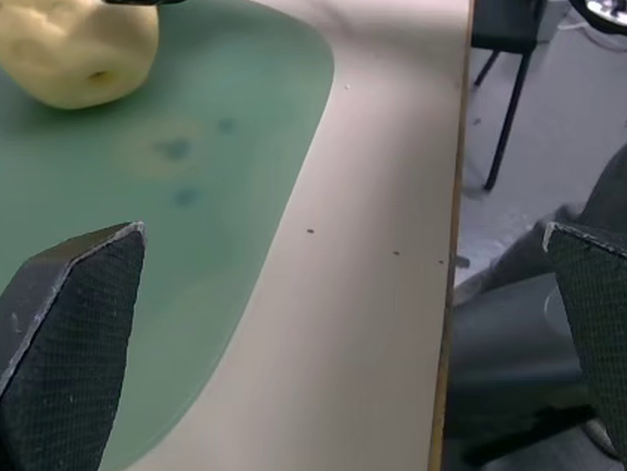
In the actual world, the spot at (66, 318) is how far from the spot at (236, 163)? approx. 20.0 centimeters
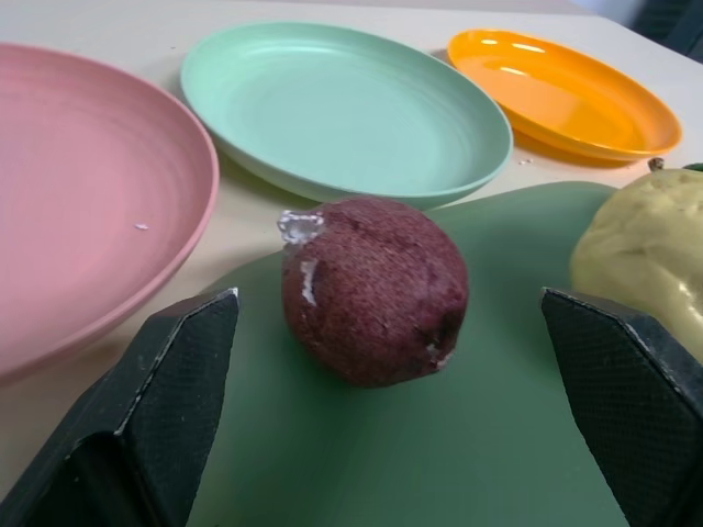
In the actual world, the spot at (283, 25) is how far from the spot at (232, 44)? approx. 4.3 centimeters
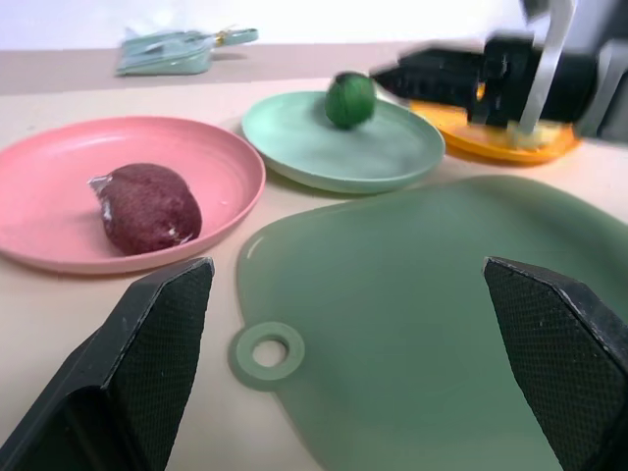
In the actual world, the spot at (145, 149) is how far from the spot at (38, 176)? approx. 8.3 centimeters
